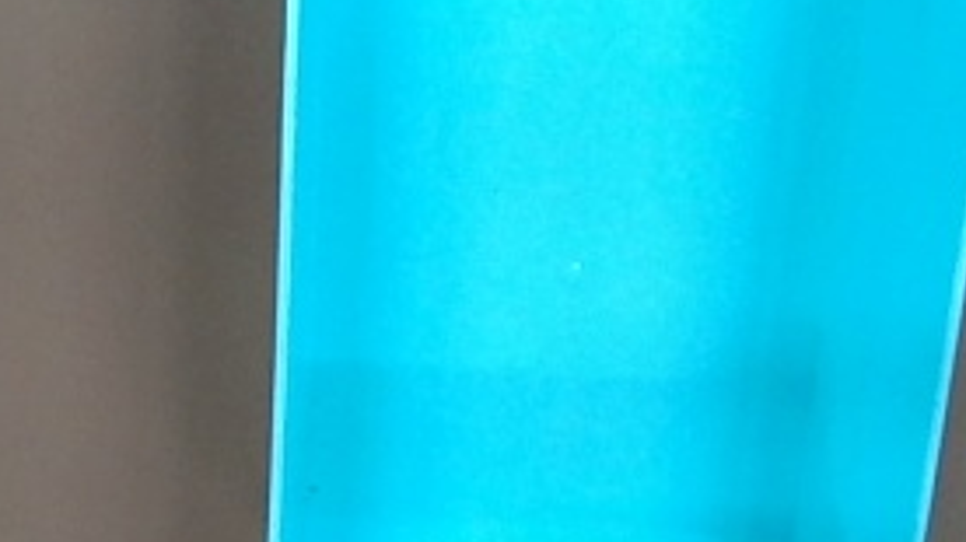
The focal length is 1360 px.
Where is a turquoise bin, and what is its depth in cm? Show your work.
Position in the image: (635, 124)
Endpoints: (280, 277), (959, 303)
Apparent span = sqrt((959 - 280)^2 + (303 - 277)^2) = 679 px
Real span ≈ 26.6 cm
Distance = focal length * real span / apparent span = 1360 * 26.6 / 679 = 53.3 cm
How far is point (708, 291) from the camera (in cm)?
58.3
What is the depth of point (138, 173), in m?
0.577
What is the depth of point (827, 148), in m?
0.569
